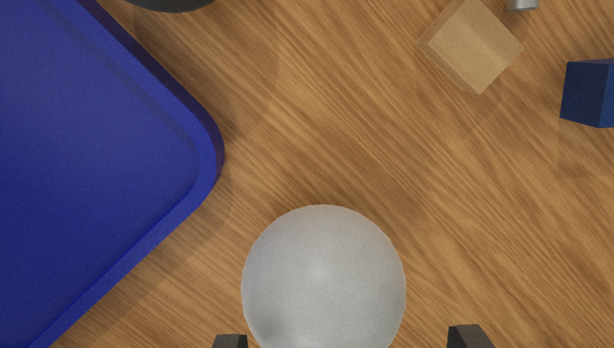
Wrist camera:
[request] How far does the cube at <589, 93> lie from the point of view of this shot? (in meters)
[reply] 0.143 meters
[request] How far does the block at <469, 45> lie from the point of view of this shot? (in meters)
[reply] 0.135 meters
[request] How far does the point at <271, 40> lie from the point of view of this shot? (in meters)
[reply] 0.151 meters
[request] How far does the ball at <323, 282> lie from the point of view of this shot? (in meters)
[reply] 0.119 meters
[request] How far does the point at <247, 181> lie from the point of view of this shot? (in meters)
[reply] 0.171 meters
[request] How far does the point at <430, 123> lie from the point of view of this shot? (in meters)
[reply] 0.163 meters
